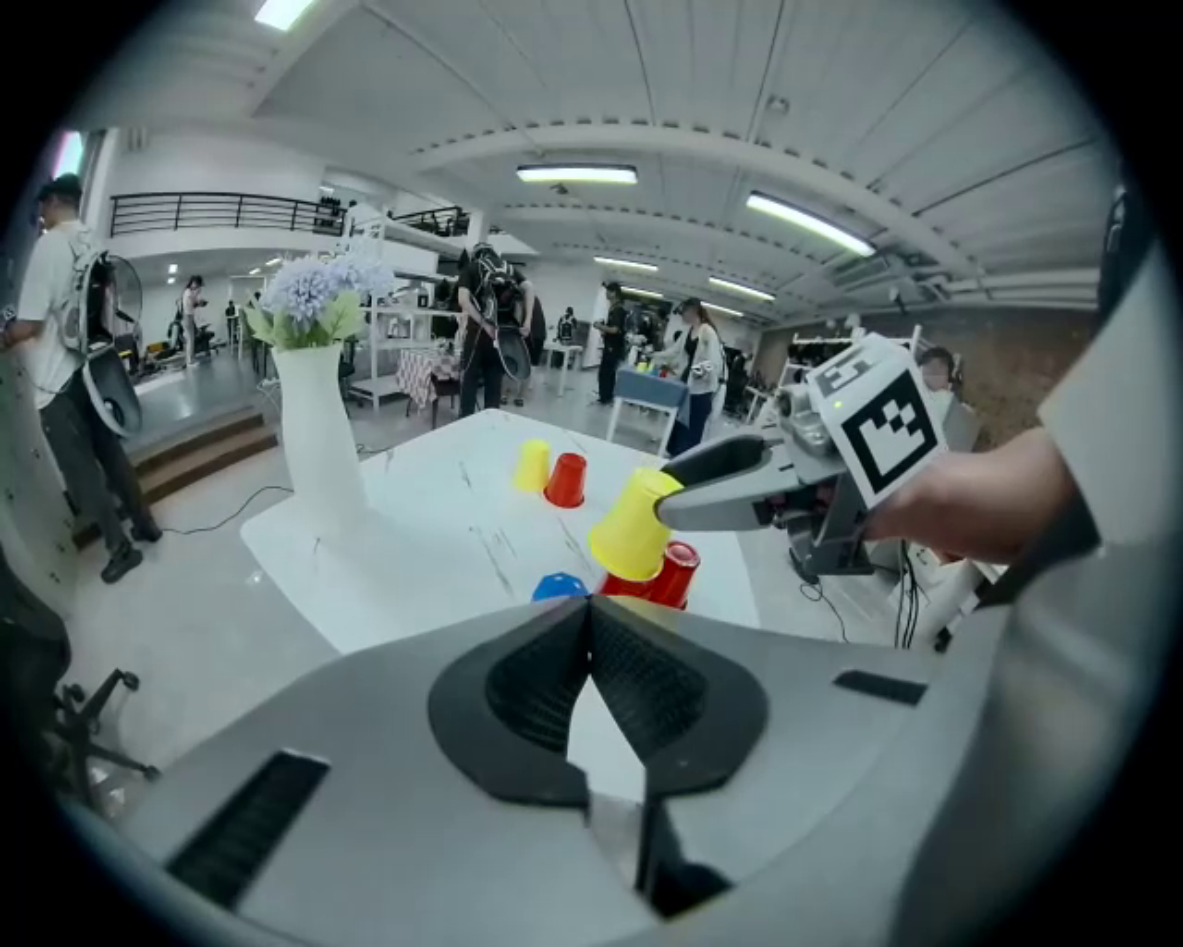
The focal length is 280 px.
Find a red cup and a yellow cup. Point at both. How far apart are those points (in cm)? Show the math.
Red cup: at (564, 491), depth ≈ 46.1 cm
Yellow cup: at (631, 537), depth ≈ 21.6 cm
Offset across the image ≈ 7.5 cm
Depth offset = 46.1 − 21.6 = 24.5 cm
Straight-line distance = √(offset across the image² + depth offset²) = √(7.5² + 24.5²) = 25.6 cm
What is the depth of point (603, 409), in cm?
395.4
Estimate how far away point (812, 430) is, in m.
0.147
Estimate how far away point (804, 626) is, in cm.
118.7
